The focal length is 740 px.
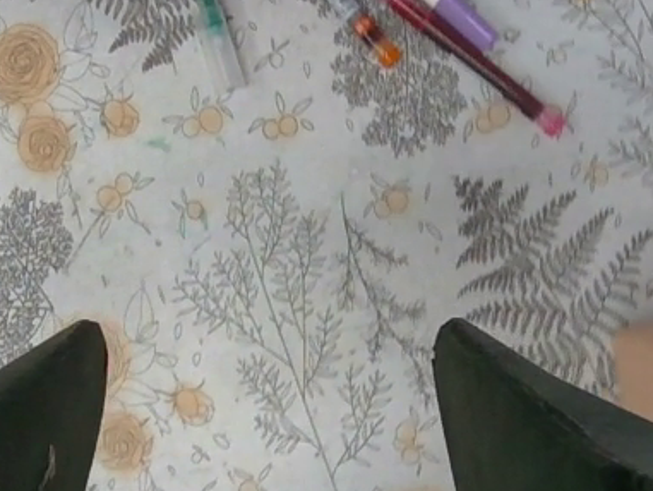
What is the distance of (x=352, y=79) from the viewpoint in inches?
13.64

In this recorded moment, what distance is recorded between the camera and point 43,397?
10.7 cm

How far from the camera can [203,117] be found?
0.348m

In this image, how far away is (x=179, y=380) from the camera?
0.344 metres

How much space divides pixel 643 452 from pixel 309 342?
26.5cm

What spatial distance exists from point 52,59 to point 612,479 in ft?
1.119

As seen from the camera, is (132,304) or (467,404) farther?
(132,304)

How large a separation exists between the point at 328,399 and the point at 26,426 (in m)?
0.250

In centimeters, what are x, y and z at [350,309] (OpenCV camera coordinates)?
(1.0, 3.0, 34.3)

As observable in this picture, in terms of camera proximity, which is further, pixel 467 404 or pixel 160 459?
pixel 160 459

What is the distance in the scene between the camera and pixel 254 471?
13.43 inches

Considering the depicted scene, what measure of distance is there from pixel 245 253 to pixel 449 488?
141 mm

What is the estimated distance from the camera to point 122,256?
34.7 centimetres

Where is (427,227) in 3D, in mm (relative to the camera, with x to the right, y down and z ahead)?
(45, -8, 343)

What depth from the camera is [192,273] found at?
1.134 feet

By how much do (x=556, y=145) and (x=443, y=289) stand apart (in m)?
0.082

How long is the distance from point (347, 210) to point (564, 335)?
0.112 metres

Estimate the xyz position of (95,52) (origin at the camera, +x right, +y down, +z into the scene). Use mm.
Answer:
(-112, -93, 351)

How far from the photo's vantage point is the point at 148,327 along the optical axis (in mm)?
345

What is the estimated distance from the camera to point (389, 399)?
0.341m

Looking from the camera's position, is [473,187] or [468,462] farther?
[473,187]
